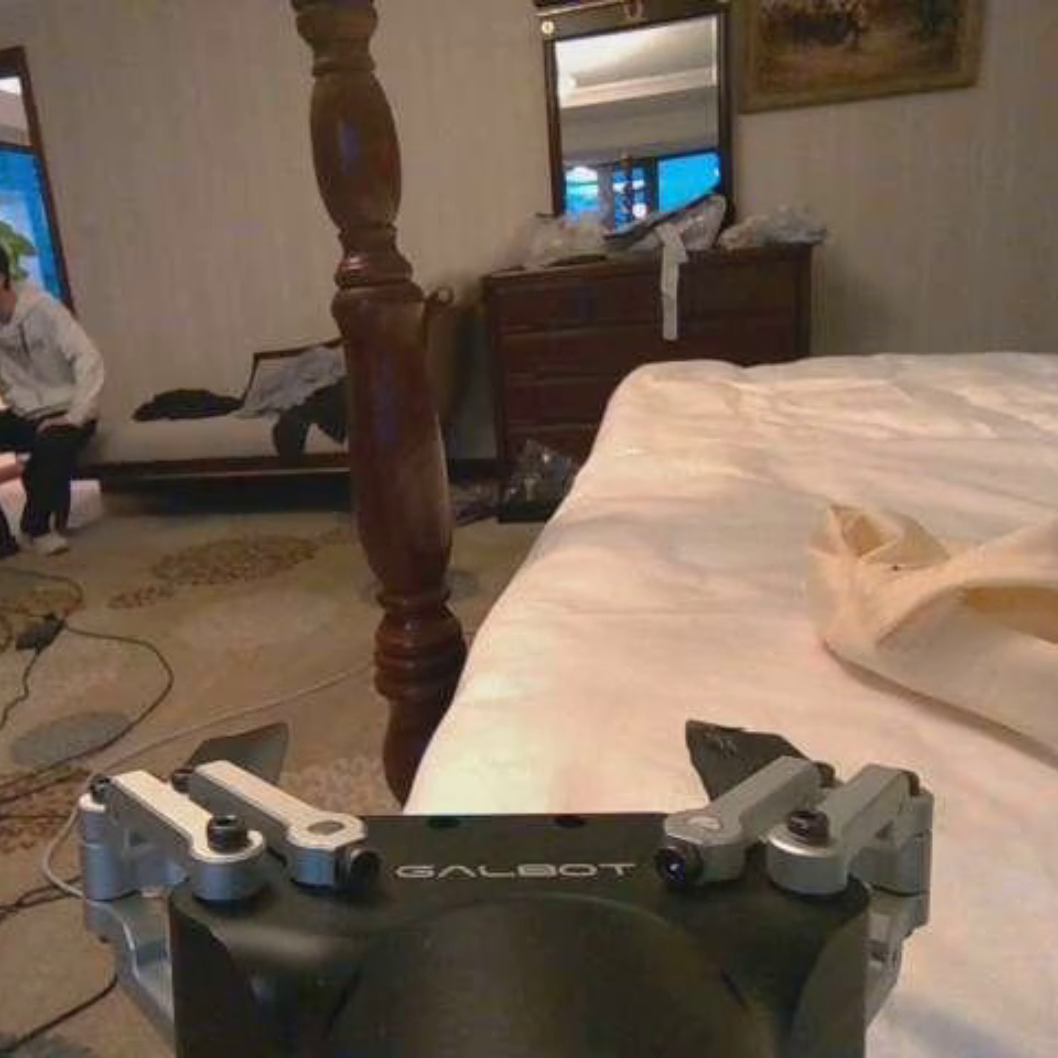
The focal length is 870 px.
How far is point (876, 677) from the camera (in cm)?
41.3
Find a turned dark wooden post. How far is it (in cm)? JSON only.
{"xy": [389, 422], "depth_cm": 83.3}
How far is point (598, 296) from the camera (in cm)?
322.0
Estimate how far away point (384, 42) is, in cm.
360.8
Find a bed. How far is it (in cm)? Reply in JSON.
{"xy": [726, 554], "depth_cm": 61.1}
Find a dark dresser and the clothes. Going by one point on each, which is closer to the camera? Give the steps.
Dark dresser: at (649, 340), depth ~ 322.1 cm
Clothes: at (1001, 629), depth ~ 35.8 cm
Compare the depths: 35.8 < 322.1
Answer: clothes
